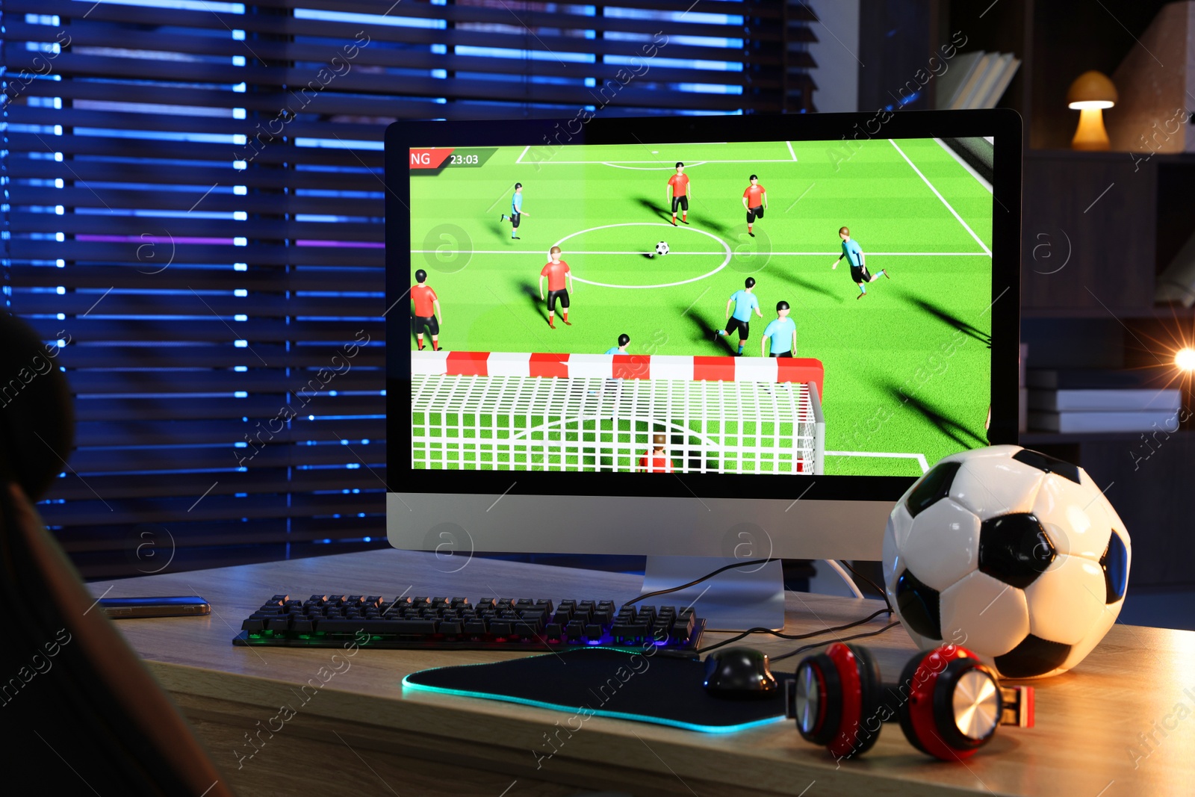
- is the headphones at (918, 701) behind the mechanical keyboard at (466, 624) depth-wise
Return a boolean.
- False
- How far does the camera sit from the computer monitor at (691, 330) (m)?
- 1.593 m.
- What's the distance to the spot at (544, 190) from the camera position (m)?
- 1.617 m.
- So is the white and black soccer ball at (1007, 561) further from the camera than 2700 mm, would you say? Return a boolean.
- False
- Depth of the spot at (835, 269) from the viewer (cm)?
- 156.8 cm.
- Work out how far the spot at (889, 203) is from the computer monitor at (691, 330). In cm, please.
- 24.1 cm.
